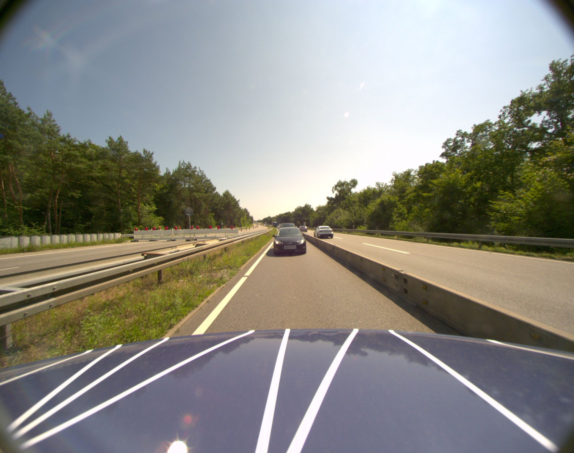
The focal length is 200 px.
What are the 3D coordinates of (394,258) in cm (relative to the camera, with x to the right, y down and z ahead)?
(500, 139, 949)

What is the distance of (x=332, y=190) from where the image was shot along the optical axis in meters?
76.6

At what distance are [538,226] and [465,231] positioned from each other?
272 inches

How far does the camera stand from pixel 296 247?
1103 centimetres

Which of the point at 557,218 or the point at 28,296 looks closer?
the point at 28,296

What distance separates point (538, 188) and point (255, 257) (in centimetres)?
1623

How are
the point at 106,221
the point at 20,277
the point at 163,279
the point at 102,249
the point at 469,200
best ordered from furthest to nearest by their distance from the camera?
the point at 106,221, the point at 469,200, the point at 102,249, the point at 20,277, the point at 163,279

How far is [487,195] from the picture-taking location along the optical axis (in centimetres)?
1749

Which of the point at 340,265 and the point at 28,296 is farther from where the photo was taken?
the point at 340,265

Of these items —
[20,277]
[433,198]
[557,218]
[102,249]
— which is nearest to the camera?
[20,277]

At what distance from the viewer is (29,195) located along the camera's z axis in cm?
2524

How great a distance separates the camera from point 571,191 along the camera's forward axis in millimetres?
11197

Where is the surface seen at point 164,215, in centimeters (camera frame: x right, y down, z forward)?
(-2700, -298, 4400)

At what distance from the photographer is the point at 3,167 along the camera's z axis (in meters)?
21.7

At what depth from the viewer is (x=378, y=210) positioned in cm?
3054

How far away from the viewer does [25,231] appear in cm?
2067

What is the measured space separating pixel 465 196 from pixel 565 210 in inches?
352

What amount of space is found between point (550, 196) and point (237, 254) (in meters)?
18.0

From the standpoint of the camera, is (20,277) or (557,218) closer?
(20,277)

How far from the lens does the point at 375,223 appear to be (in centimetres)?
2968

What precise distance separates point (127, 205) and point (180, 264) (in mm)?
40670

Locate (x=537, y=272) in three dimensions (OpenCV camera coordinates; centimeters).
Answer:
(783, 137, 633)

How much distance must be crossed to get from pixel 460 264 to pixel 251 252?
9.40 meters
